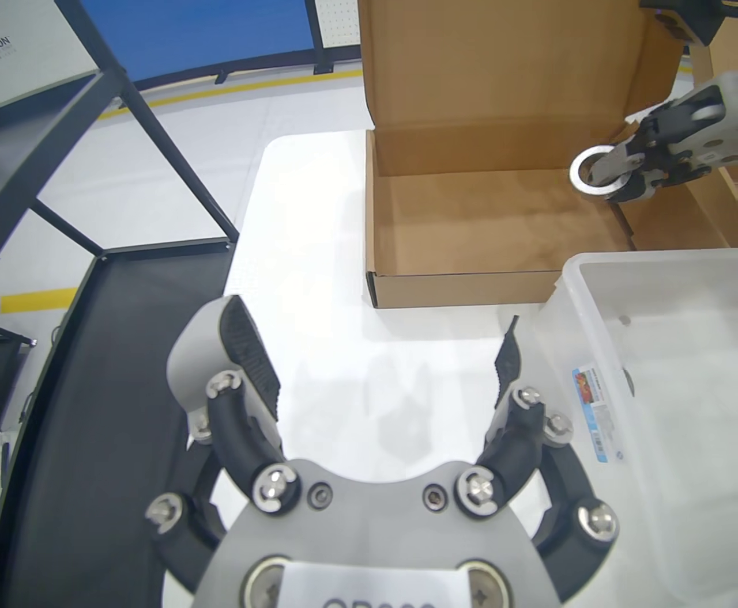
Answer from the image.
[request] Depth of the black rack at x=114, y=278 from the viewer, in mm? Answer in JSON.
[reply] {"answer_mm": 609}
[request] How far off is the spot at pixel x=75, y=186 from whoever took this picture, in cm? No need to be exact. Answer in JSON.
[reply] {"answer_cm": 155}
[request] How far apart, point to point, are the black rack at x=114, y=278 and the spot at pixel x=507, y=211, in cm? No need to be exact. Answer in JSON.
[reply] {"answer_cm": 81}
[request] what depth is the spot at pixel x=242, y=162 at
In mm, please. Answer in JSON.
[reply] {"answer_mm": 1490}
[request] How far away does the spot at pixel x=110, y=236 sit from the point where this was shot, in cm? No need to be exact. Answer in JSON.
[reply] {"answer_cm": 131}
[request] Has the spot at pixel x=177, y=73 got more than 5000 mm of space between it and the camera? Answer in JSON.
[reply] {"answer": false}
